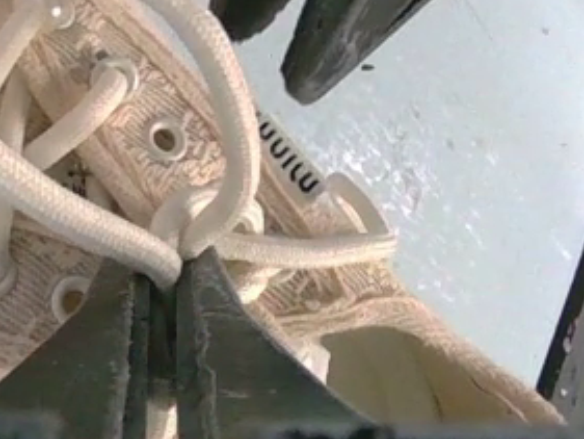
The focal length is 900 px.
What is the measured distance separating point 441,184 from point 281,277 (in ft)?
0.510

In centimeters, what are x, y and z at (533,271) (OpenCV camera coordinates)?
(9.0, 1.9, 35.7)

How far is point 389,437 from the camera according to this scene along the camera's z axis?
0.036 meters

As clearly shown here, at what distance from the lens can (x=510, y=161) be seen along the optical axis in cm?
34.6

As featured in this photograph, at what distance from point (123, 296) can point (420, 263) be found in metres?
0.207

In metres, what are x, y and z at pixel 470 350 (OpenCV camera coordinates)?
(0.039, 0.029, 0.209)

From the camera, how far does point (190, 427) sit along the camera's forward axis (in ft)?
0.244

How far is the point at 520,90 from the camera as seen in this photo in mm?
353

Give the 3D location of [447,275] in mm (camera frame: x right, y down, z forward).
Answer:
(52, 19, 319)

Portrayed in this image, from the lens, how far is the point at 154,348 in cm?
9.6

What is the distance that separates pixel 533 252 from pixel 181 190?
0.776 feet

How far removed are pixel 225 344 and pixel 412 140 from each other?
217 mm

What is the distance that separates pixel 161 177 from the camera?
16.0cm

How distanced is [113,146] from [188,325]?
2.40 inches

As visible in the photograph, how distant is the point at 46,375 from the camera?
0.086 meters

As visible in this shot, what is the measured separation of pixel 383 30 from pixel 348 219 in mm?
47

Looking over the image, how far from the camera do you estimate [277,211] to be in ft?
0.569

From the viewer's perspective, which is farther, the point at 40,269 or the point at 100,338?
the point at 40,269

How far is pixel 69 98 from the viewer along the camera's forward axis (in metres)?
0.154
